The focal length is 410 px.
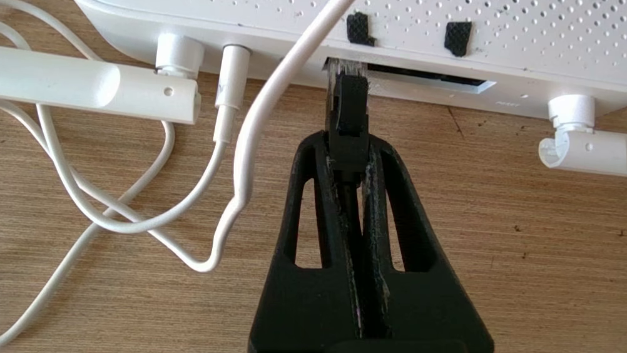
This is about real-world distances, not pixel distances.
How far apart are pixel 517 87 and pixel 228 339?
132 mm

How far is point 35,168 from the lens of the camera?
0.142m

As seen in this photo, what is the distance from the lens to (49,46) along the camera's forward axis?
0.148m

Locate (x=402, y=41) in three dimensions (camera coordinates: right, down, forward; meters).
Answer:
(0.028, -0.042, 0.125)

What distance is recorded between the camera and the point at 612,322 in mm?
163

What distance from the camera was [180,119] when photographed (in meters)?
0.126

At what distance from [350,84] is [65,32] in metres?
0.105

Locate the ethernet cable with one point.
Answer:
(350, 114)

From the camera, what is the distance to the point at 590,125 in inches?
5.58

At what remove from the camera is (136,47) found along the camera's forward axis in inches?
5.36

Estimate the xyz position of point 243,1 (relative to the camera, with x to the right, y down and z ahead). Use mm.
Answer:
(-21, -52, 119)

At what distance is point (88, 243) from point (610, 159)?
18.2cm

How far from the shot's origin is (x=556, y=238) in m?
0.165

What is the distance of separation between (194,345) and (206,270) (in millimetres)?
33

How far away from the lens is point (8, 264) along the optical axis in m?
0.137
